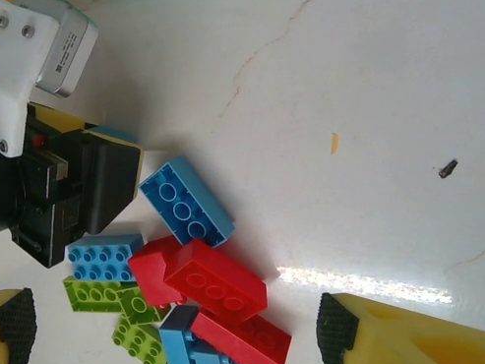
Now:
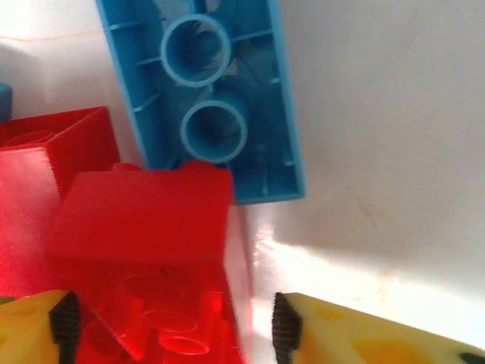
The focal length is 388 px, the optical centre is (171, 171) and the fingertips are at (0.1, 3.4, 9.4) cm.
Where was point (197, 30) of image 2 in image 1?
[183, 203]
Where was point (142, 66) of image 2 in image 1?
[171, 219]
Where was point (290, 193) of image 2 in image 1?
[222, 240]
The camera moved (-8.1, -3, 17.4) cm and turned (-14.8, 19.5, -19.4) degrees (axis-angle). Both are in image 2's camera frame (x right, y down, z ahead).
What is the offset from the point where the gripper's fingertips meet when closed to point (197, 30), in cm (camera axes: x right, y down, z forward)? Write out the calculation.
Same point in image 1: (183, 203)
Lens distortion: small
Corrected for the turn = (183, 203) rotated by (14.8, -19.5, 19.4) degrees = (54, 81)
Parallax in x = 54 - 197 = -143 px
Pixels from centre = 54 - 171 = -117 px
Depth = (focal length * move right - pixels from centre * move ahead) / parallax = (388 * (-8.1) - (-117) * 17.4) / (-143) = (-3142.8 - (-2035.8)) / (-143) = -1107 / (-143) = 7.7 cm
Right of the camera = (x - centre x) * depth / focal length = (197 - 171) * 7.7 / 388 = 0.5 cm
Down from the camera = (y - centre y) * depth / focal length = (30 - 171) * 7.7 / 388 = -2.8 cm
Offset = (right, down, depth) - fingertips = (0.5, -2.8, 7.7) - (0.1, 3.4, 9.4) = (0.4, -6.2, -1.7) cm
Would closing now pinch that exact spot? no
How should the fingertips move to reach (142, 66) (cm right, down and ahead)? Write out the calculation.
Same point in image 1: (171, 219)
Lens distortion: small
Corrected for the turn = (171, 219) rotated by (14.8, -19.5, 19.4) degrees = (36, 92)
Parallax in x = 36 - 142 = -106 px
Pixels from centre = 36 - 171 = -135 px
Depth = (focal length * move right - pixels from centre * move ahead) / parallax = (388 * (-8.1) - (-135) * 17.4) / (-106) = (-3142.8 - (-2349)) / (-106) = -793.8 / (-106) = 7.5 cm
Right of the camera = (x - centre x) * depth / focal length = (142 - 171) * 7.5 / 388 = -0.6 cm
Down from the camera = (y - centre y) * depth / focal length = (66 - 171) * 7.5 / 388 = -2.0 cm
Offset = (right, down, depth) - fingertips = (-0.6, -2.0, 7.5) - (0.1, 3.4, 9.4) = (-0.7, -5.4, -1.9) cm
Would closing now pinch that exact spot? no
